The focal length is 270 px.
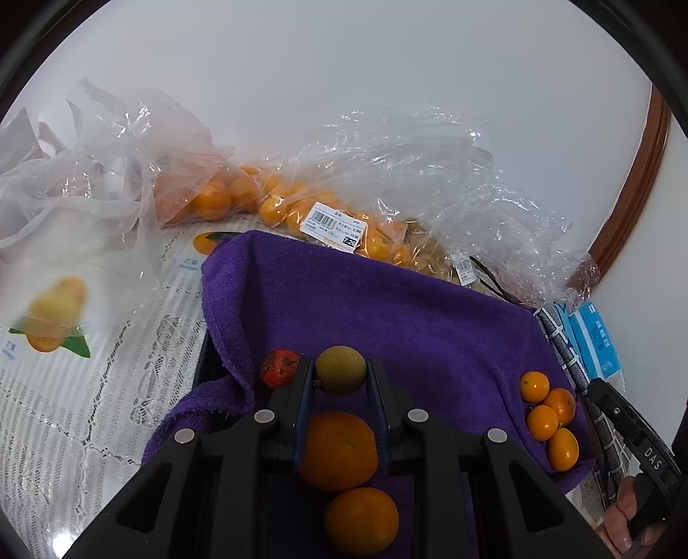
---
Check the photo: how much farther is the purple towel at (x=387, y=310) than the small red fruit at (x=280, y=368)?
8.7 cm
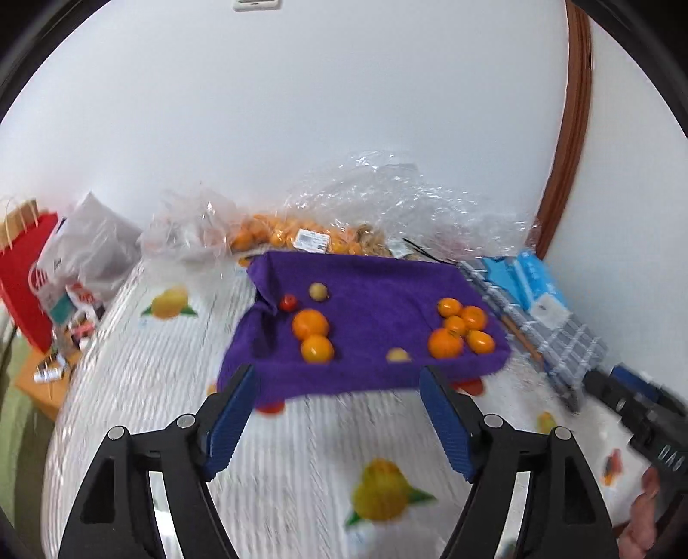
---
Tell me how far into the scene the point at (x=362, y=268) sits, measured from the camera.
41.6 cm
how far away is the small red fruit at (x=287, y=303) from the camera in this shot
32.7 cm
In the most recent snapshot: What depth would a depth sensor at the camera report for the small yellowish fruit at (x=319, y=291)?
35.4 cm
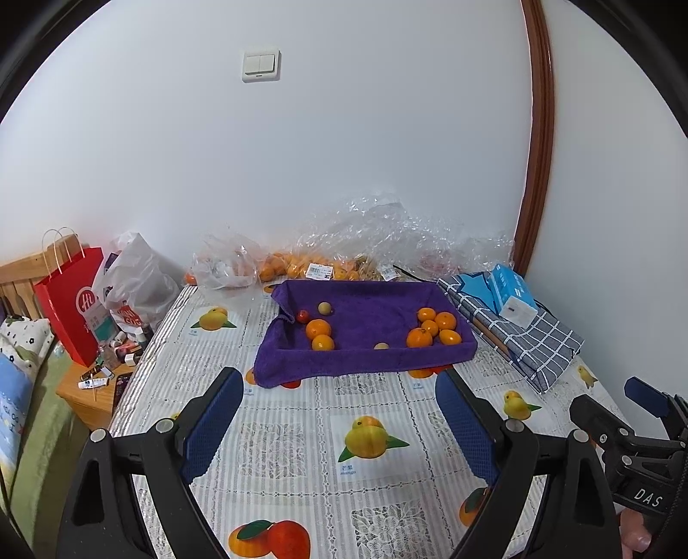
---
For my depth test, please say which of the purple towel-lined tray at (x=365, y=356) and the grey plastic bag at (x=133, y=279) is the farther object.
the grey plastic bag
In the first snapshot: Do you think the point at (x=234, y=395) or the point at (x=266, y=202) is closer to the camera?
the point at (x=234, y=395)
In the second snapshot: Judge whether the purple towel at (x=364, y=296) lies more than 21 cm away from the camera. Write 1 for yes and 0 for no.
1
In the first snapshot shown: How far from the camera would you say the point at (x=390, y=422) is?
7.5 cm
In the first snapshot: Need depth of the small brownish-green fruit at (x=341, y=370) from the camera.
10.8 cm
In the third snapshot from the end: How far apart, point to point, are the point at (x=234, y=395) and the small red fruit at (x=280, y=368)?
3.0 cm
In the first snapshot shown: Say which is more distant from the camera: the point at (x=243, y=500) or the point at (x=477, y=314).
the point at (x=477, y=314)
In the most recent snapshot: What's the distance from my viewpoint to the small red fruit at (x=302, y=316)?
45.9 cm
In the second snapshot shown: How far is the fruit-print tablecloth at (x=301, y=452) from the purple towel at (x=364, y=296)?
24.1 cm
